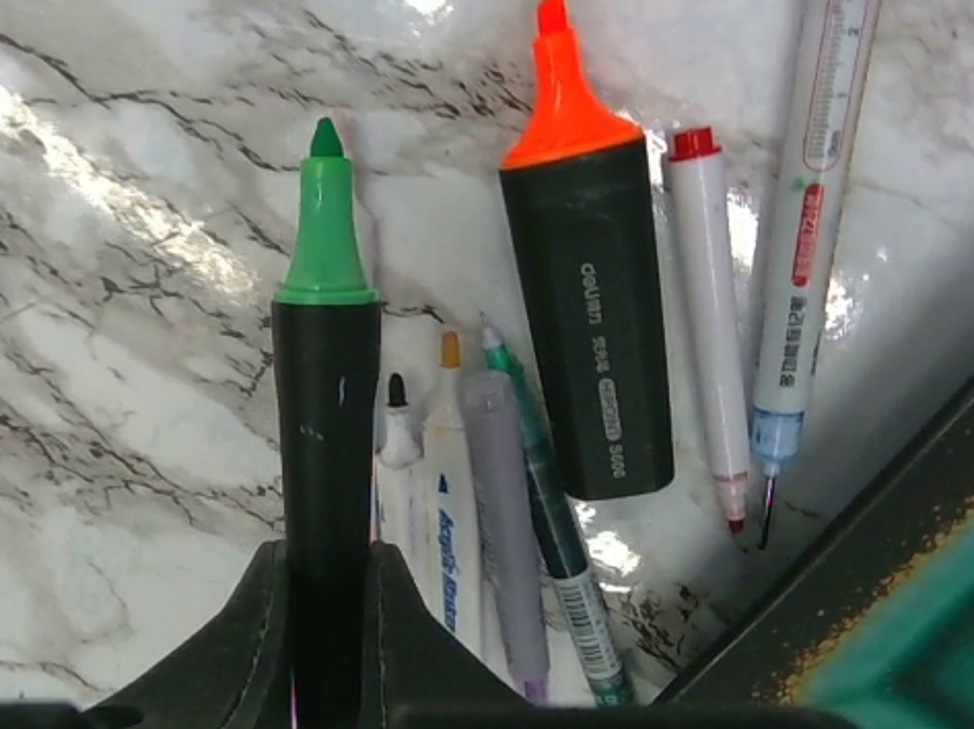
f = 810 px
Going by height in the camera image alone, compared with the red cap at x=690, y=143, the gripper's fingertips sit lower.
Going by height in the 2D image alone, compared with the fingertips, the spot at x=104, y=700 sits lower.
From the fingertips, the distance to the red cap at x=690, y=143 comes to 10.2 cm.
